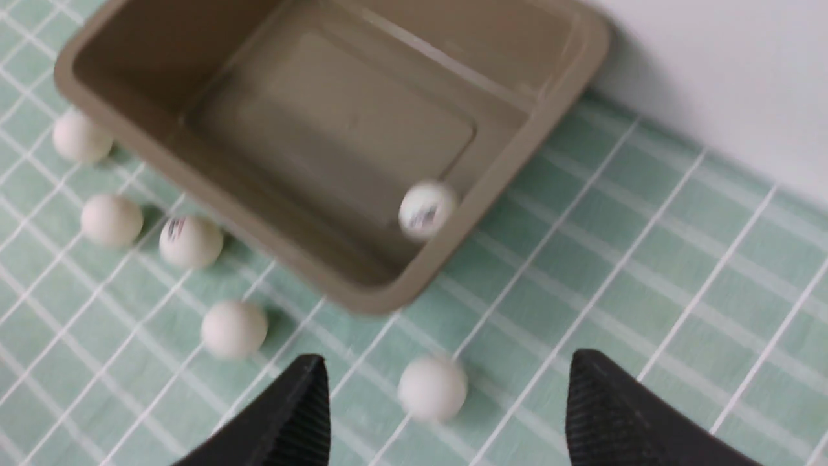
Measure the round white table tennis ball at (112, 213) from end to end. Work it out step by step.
Actual size ≈ 3.9 cm
Endpoints: (112, 194), (112, 246)
Size in pixels = 246 − 194 = 52 px
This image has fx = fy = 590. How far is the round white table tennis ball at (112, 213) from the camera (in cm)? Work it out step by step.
Distance = focal length × actual size / size in pixels = 590 × 3.9 / 52 = 44.2 cm
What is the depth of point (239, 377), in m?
0.391
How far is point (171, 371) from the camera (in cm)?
40.1
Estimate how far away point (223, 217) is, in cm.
32.8
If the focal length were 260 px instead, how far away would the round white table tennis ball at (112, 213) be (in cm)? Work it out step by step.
Distance = focal length × actual size / size in pixels = 260 × 3.9 / 52 = 19.5 cm
